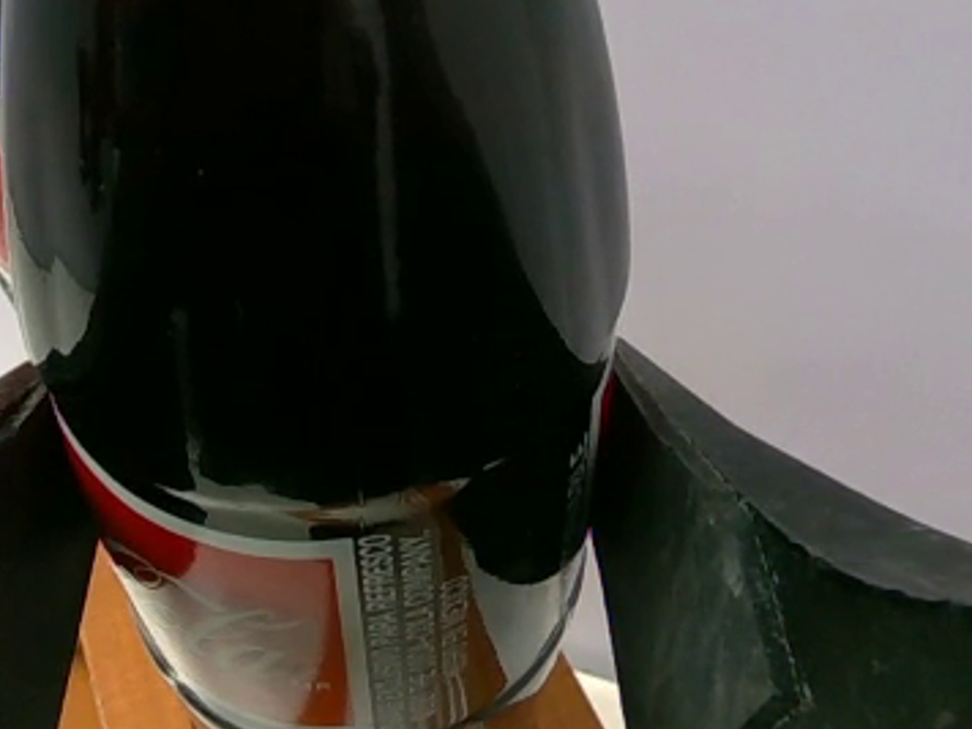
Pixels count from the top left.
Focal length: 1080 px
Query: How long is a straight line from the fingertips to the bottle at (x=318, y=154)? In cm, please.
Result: 6.8 centimeters
